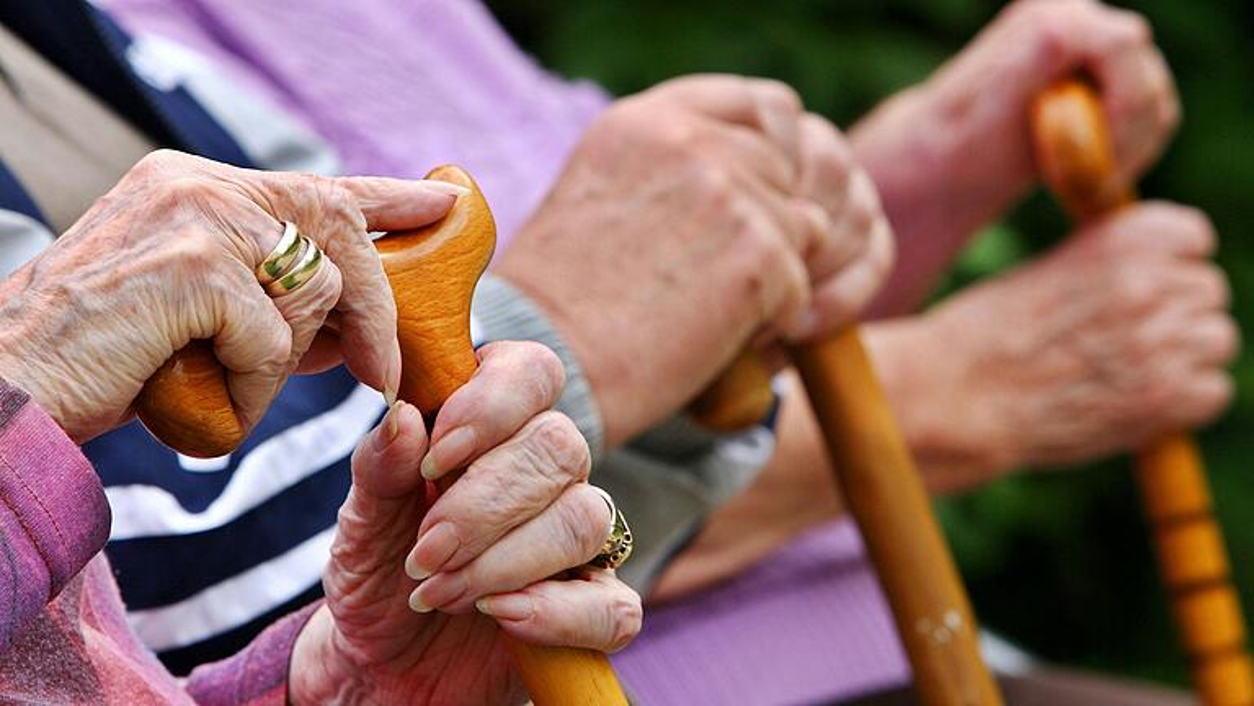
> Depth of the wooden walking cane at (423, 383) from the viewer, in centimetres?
79.1
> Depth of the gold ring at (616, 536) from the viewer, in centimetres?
80.6
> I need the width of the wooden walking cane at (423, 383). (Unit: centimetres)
11.0
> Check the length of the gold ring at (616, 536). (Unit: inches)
0.9
